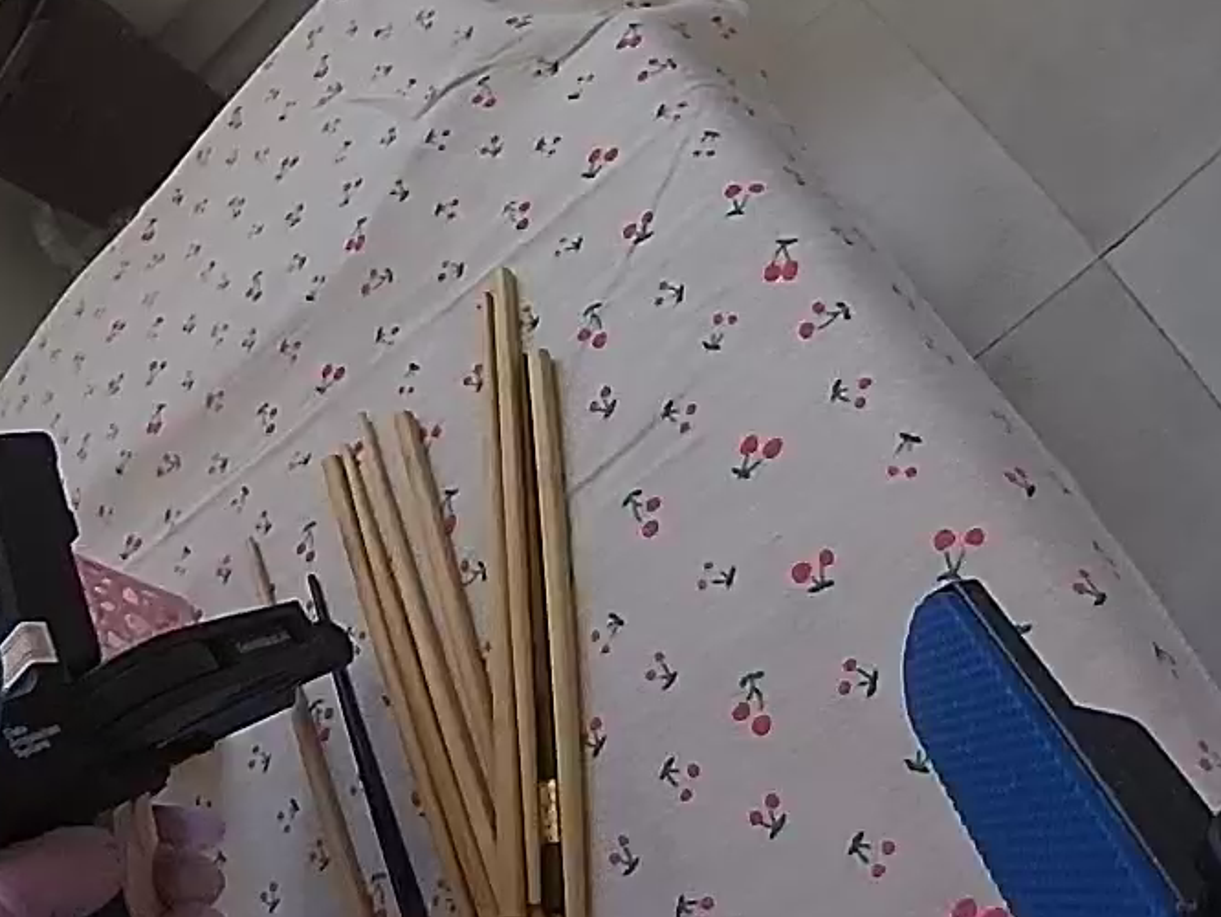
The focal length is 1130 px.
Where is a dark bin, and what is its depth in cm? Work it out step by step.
Position in the image: (63, 92)
Endpoints: (6, 179), (135, 28)
Size in pixels = √((135 - 6)² + (179 - 28)²) = 199 px
Real size ≈ 21.4 cm
Depth = focal length · real size / size in pixels = 1130 · 21.4 / 199 = 121.5 cm
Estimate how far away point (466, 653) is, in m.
0.368
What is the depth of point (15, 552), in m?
0.265
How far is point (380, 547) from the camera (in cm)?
42.2
